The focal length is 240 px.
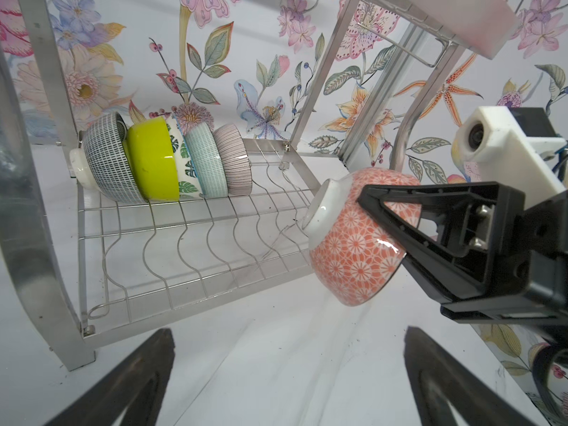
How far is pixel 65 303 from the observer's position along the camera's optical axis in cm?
17.2

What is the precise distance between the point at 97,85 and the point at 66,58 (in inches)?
1.83

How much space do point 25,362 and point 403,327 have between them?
47.8cm

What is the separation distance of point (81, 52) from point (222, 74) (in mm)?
222

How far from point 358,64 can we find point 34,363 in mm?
726

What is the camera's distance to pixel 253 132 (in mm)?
613

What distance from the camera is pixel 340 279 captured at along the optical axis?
17.3cm

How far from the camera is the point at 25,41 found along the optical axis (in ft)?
1.14

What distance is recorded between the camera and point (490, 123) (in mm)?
162

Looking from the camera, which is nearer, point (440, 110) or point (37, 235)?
point (37, 235)

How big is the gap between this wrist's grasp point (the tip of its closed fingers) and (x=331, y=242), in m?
0.09

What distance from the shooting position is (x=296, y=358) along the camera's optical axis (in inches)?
12.34

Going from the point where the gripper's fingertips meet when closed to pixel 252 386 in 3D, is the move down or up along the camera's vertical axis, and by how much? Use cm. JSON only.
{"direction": "down", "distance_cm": 13.6}

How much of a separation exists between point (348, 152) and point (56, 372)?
29.52 inches

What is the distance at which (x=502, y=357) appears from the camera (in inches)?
18.78

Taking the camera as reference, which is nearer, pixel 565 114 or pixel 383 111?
pixel 565 114

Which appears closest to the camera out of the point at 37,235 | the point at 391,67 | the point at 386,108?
the point at 37,235

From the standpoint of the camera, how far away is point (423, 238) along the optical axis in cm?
13.9

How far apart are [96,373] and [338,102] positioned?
67.7cm

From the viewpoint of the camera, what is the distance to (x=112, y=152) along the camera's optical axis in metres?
0.27

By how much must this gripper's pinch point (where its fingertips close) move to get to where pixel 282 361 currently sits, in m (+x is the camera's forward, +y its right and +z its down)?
(0.210, -0.004, 0.126)

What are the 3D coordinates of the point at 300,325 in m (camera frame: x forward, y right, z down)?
(0.343, 0.024, 0.150)

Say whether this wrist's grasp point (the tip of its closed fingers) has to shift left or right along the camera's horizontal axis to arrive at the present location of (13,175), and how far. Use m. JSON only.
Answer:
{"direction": "left", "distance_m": 0.148}

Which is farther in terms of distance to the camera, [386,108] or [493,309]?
[386,108]

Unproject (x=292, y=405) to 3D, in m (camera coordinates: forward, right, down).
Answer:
(0.279, 0.010, 0.207)

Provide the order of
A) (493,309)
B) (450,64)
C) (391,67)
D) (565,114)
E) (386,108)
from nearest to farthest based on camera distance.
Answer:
(493,309)
(450,64)
(565,114)
(391,67)
(386,108)

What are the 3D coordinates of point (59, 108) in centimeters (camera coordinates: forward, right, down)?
(30.2, -28.0, -12.2)
